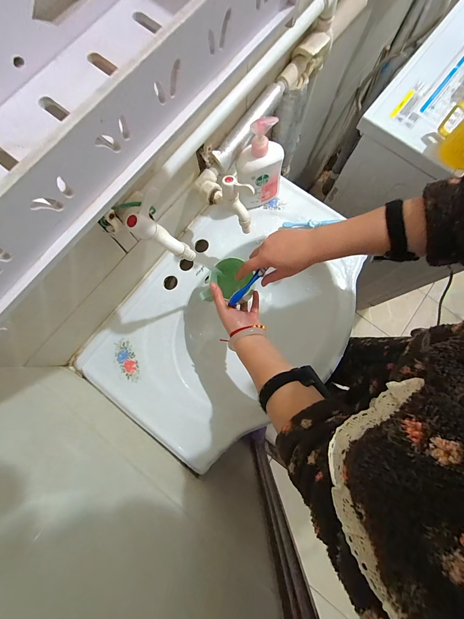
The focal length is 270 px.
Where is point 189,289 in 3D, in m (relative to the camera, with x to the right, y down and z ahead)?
(-0.091, -0.045, 0.592)

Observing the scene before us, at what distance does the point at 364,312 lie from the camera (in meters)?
1.41

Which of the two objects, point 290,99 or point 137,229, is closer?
point 137,229

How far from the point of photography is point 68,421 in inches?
16.07

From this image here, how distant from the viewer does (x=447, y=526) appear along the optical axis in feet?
0.47

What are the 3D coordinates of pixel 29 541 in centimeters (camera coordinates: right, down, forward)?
(-17.4, 19.9, 24.4)

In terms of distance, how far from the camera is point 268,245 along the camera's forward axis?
0.45m

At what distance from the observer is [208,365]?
0.63 metres

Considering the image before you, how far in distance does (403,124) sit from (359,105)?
2.723ft

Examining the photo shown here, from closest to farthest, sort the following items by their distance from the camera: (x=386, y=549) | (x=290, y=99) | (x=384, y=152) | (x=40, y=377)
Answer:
(x=386, y=549)
(x=40, y=377)
(x=290, y=99)
(x=384, y=152)

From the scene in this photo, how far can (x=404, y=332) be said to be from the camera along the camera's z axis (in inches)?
53.82

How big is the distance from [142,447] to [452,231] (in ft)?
1.88

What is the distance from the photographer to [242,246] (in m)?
0.61

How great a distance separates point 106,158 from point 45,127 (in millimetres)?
74

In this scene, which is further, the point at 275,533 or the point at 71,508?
the point at 275,533

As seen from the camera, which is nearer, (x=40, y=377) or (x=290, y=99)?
(x=40, y=377)

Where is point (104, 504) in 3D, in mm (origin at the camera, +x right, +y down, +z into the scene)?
(-147, 226, 326)

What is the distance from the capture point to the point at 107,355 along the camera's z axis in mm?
574

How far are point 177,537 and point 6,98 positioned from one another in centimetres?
47.8

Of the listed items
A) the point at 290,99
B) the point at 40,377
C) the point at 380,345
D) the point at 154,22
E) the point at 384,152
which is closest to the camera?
the point at 154,22

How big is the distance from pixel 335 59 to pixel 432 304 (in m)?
1.17

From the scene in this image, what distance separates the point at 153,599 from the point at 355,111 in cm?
164.3

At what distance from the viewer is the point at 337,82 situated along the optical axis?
108.5cm
